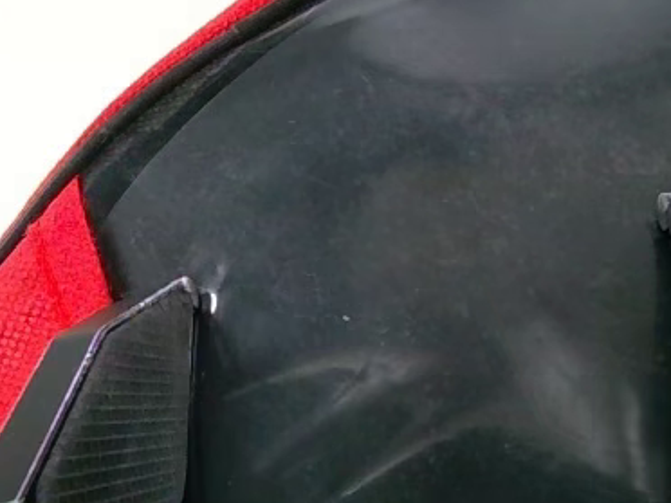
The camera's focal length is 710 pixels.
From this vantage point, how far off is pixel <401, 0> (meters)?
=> approx. 0.12m
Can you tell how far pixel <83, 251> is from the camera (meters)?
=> approx. 0.10m
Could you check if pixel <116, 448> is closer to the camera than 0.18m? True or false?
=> true
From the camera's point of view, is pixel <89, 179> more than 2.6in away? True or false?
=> true
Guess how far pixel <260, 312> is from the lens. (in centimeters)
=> approx. 11cm
